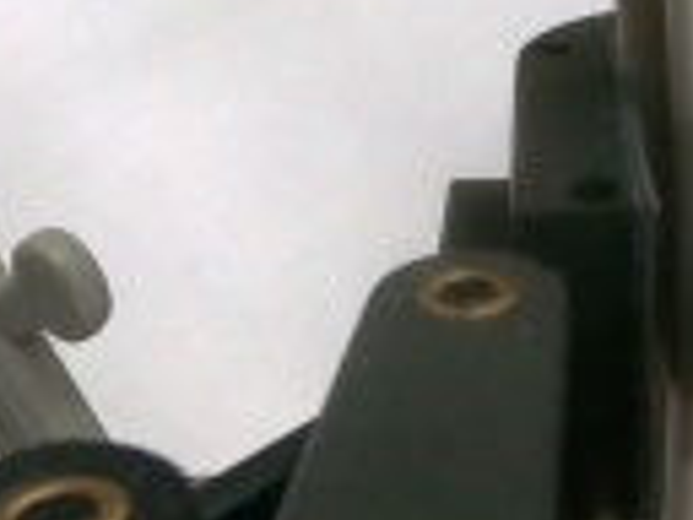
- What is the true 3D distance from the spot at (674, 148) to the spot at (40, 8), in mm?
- Somewhere around 232 millimetres.
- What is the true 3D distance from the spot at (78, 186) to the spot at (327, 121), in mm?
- Somewhere around 79 millimetres.
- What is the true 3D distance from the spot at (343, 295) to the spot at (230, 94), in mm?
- Somewhere around 62 millimetres.
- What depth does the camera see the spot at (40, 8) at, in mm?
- Somewhere near 299 millimetres.
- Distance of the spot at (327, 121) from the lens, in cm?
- 32.9 centimetres.
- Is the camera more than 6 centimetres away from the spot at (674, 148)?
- yes
